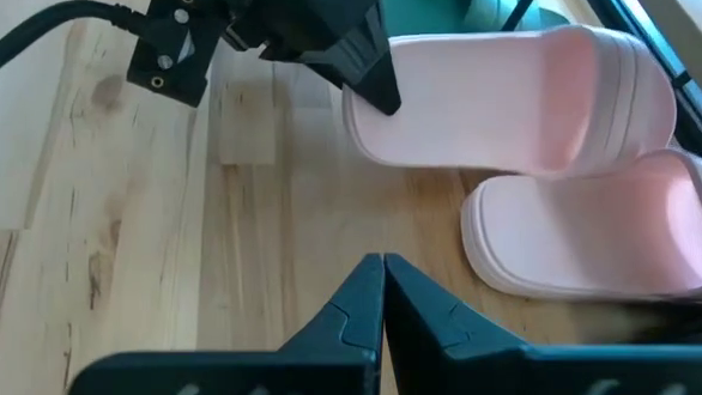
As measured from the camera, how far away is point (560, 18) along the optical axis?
38.5 centimetres

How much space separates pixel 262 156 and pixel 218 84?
7.0 cm

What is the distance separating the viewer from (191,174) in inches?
9.50

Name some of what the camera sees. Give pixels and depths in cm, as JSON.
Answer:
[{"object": "pale pink slide", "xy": [510, 101], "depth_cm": 25.8}]

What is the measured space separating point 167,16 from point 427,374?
184 millimetres

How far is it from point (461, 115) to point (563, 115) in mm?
71

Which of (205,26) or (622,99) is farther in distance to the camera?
(622,99)

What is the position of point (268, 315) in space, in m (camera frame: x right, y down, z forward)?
(-0.045, 0.064, 0.209)

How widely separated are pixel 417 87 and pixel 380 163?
52mm

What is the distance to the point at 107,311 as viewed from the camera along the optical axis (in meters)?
0.193

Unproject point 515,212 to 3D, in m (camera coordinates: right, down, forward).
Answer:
(0.104, 0.010, 0.245)

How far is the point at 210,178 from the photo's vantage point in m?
0.242

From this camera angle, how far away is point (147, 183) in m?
0.232

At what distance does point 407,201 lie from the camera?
26.4 cm

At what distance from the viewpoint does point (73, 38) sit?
10.83 inches

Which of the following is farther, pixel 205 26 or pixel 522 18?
pixel 522 18

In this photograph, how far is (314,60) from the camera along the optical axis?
0.191m

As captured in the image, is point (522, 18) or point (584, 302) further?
point (522, 18)
